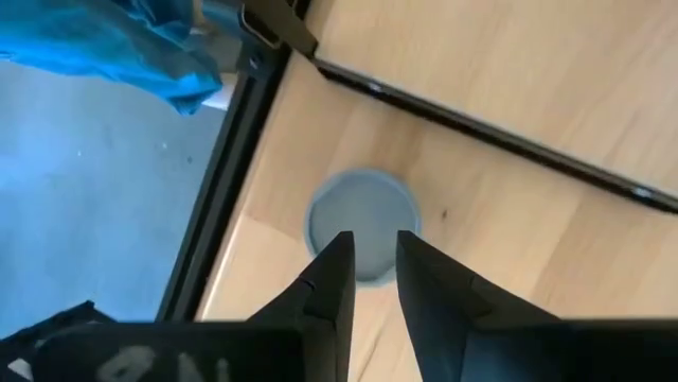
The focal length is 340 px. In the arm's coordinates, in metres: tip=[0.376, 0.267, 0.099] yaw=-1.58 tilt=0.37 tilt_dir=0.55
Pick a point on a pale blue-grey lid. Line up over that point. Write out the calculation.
Pale blue-grey lid: at (363, 203)
Where the gripper would land: (387, 217)
Gap right in the image ≈ -0.013 m
Gap up in the image ≈ 0.007 m
Image right, in the arm's axes = (cos(yaw), sin(yaw)) = (cos(-1.58), sin(-1.58)) = (-0.009, -1.000)
Image up, in the arm's axes = (-sin(yaw), cos(yaw)) = (1.000, -0.009)
Move = gap right * image right + gap up * image up = -0.013 * (-0.009, -1.000) + 0.007 * (1.000, -0.009) = (0.007, 0.013) m
Target = tip + move = (0.376, 0.267) + (0.007, 0.013) = (0.383, 0.280) m
Distance to move = sqrt(0.007^2 + 0.013^2) = 0.015 m
Lined up before the move (within 0.02 m)? 0.015 < 0.02, so yes
